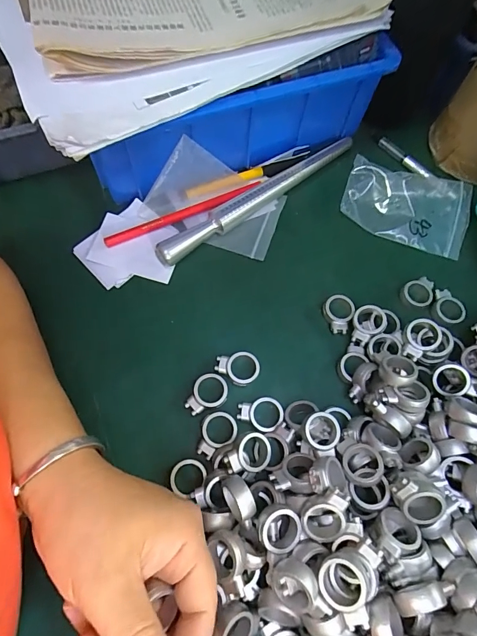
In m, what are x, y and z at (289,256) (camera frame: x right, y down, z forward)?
(0.047, -0.057, 0.344)

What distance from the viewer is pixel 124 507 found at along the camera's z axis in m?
0.176

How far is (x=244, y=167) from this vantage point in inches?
14.83

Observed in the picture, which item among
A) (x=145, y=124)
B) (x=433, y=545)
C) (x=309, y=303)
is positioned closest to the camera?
(x=433, y=545)

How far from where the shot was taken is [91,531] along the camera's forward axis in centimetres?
16.5

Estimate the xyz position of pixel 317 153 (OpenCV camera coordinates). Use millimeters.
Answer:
(80, -165, 372)

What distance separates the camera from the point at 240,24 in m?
0.307

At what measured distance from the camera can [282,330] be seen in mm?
311

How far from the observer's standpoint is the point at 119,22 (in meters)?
0.301

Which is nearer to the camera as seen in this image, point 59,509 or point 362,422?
point 59,509

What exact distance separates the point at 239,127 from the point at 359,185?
129mm

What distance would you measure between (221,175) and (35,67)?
165 mm

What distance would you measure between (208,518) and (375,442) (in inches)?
4.76

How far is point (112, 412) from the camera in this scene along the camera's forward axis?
0.272 m

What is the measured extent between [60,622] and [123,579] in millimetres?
111

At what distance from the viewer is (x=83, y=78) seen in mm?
295

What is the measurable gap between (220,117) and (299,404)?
0.790 ft

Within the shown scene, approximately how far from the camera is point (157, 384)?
11.21 inches

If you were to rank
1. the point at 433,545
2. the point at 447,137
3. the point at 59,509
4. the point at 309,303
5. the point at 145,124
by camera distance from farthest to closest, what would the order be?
the point at 447,137
the point at 309,303
the point at 145,124
the point at 433,545
the point at 59,509

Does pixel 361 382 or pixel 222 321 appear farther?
pixel 222 321

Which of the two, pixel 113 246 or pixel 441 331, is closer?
pixel 441 331

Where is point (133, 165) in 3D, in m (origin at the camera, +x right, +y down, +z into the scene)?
(-0.098, -0.142, 0.345)

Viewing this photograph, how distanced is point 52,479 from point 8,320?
110 mm
